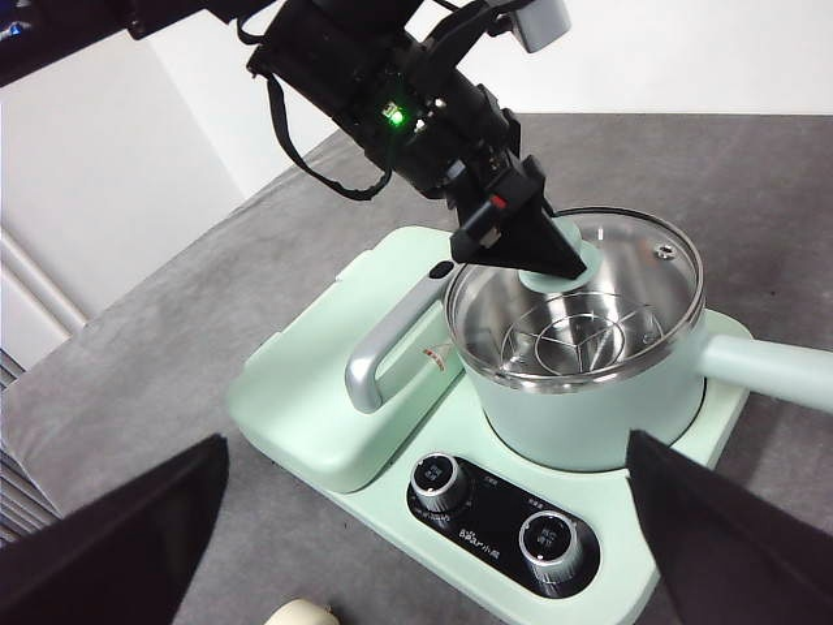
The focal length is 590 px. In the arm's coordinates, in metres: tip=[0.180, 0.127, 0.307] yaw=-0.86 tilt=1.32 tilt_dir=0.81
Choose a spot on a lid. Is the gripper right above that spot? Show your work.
Lid: at (536, 337)
Where the gripper would land: below the image
Offset right in the image ≈ 0.017 m
Offset up in the image ≈ 0.213 m
Image right, in the arm's axes = (cos(yaw), sin(yaw)) = (cos(-0.86), sin(-0.86)) = (0.652, -0.758)
Image up, in the arm's axes = (-sin(yaw), cos(yaw)) = (0.758, 0.652)
Move = offset right * image right + offset up * image up = 0.017 * (0.652, -0.758) + 0.213 * (0.758, 0.652) = (0.173, 0.126) m
Target = tip + move = (0.180, 0.127) + (0.173, 0.126) = (0.353, 0.253) m
Length of the move = sqrt(0.173^2 + 0.126^2) = 0.214 m
Lined up (within 0.02 m)? 0.214 >= 0.02, so no
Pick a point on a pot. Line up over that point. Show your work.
Pot: at (629, 380)
Where the gripper would land: below the image
Offset right in the image ≈ 0.060 m
Offset up in the image ≈ 0.149 m
Image right, in the arm's axes = (cos(yaw), sin(yaw)) = (cos(-0.86), sin(-0.86)) = (0.652, -0.758)
Image up, in the arm's axes = (-sin(yaw), cos(yaw)) = (0.758, 0.652)
Move = offset right * image right + offset up * image up = 0.060 * (0.652, -0.758) + 0.149 * (0.758, 0.652) = (0.152, 0.052) m
Target = tip + move = (0.180, 0.127) + (0.152, 0.052) = (0.332, 0.179) m
Length of the move = sqrt(0.152^2 + 0.052^2) = 0.161 m
Lined up to begin with (within 0.02 m)? 0.161 >= 0.02, so no
